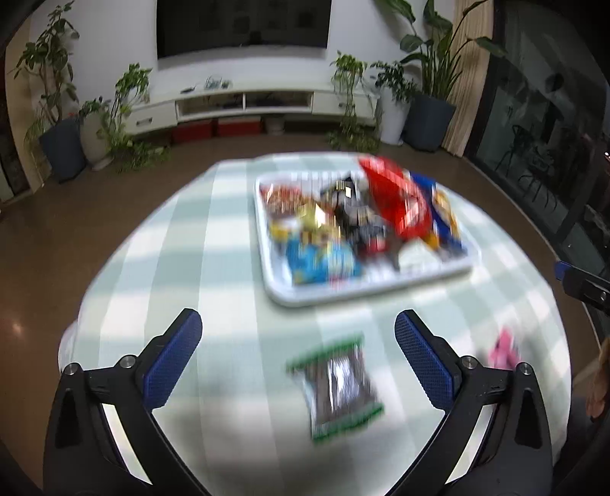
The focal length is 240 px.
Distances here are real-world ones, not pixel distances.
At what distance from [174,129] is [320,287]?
2.069 m

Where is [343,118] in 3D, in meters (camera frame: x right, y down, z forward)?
(0.386, -1.081, 1.779)

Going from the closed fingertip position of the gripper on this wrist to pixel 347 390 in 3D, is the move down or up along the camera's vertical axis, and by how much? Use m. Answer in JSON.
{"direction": "down", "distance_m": 0.085}

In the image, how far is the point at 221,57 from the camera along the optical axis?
55.71 inches

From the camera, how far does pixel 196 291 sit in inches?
9.20

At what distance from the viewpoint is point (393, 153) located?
1838mm

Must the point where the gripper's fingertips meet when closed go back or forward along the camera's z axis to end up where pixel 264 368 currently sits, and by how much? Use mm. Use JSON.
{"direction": "forward", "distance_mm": 56}

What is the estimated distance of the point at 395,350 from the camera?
0.669 feet

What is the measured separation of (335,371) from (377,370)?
47 millimetres

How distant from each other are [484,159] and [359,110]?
5.859ft

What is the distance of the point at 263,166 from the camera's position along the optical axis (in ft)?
1.442

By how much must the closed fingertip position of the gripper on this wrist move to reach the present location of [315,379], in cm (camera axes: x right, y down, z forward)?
(1.5, 7.5, 4.1)

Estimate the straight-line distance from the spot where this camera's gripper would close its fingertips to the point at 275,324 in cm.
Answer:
10.0

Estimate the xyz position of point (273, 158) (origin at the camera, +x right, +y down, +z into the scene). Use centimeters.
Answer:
(-5.1, -18.0, 46.4)

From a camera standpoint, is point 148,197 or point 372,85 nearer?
point 148,197

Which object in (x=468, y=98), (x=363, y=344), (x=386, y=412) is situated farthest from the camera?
(x=468, y=98)

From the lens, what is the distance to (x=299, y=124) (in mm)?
1981

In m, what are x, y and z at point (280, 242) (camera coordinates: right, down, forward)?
(-0.020, -0.004, 0.266)

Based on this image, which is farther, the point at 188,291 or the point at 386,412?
the point at 188,291

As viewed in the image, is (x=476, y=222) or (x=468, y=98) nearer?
(x=476, y=222)

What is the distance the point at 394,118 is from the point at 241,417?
2.276 meters

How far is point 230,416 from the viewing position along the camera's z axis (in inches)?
5.97

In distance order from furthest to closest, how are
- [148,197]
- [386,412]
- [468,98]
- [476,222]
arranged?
[468,98] → [148,197] → [476,222] → [386,412]

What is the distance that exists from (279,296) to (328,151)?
1.703 metres

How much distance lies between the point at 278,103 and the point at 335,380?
2047 mm

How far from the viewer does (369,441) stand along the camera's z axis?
0.465 ft

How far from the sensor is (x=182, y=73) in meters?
1.431
